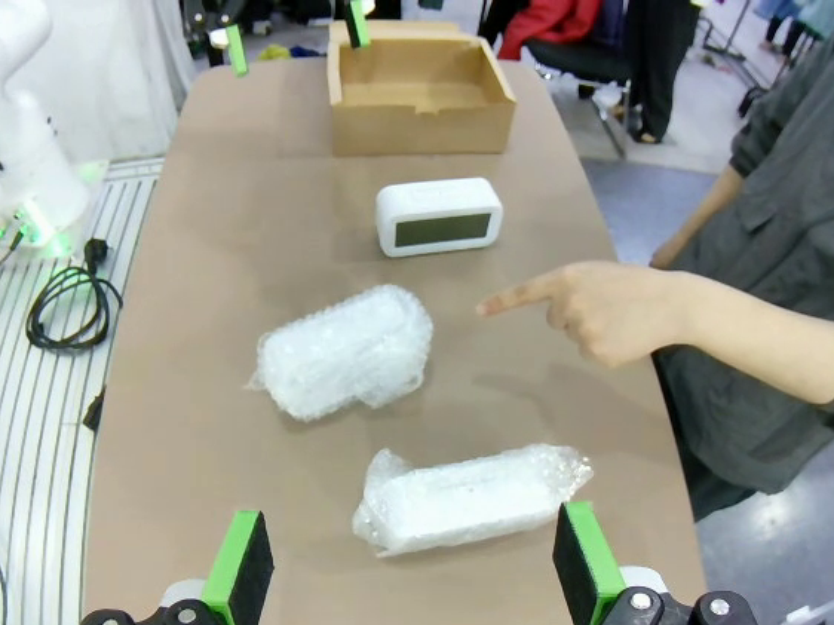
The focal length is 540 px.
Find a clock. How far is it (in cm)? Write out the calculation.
Position in the image: (431, 216)
Edges: (377, 222), (501, 210)
Apparent size = sqrt((501 - 377)^2 + (222 - 210)^2) = 125 px
Real size: about 13.8 cm
Depth = focal length * real size / apparent size = 540 * 13.8 / 125 = 59.6 cm
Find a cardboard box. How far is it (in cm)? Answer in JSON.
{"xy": [428, 89], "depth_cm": 78.5}
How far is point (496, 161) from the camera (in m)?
0.710
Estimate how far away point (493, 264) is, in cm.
61.8
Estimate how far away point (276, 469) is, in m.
0.487
